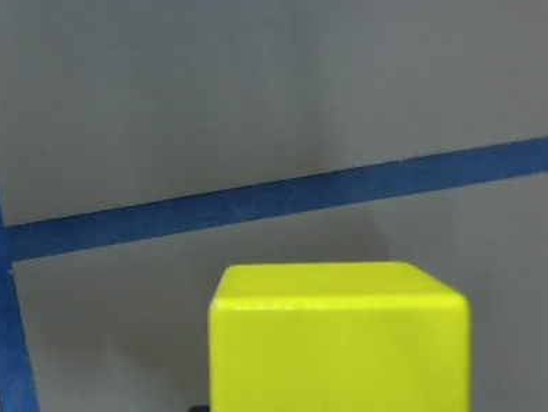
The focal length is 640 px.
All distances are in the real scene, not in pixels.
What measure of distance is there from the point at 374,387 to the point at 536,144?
9.9 cm

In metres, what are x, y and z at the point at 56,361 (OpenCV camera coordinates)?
(-0.060, 0.043, 0.176)

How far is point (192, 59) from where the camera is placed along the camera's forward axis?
178 millimetres

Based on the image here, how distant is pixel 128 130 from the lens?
0.177 m

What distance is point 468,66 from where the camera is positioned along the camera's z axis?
0.607ft

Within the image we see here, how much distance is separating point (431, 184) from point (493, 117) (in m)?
0.026

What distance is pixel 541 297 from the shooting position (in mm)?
190

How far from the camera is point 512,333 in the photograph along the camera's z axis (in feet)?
0.620

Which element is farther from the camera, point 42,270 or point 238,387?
point 42,270

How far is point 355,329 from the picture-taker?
4.94 inches

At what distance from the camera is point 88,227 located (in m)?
0.176

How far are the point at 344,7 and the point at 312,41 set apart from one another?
1.3cm

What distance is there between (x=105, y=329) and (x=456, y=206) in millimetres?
106

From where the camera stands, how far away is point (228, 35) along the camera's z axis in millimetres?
179

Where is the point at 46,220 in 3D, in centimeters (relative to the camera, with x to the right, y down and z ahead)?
(-6.2, 0.4, 17.5)

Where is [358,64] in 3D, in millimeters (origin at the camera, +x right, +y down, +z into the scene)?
(23, -39, 182)

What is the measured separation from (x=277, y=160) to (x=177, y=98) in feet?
0.106

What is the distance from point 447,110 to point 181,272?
8.8cm

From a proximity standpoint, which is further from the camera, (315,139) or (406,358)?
(315,139)

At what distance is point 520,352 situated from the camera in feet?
0.622
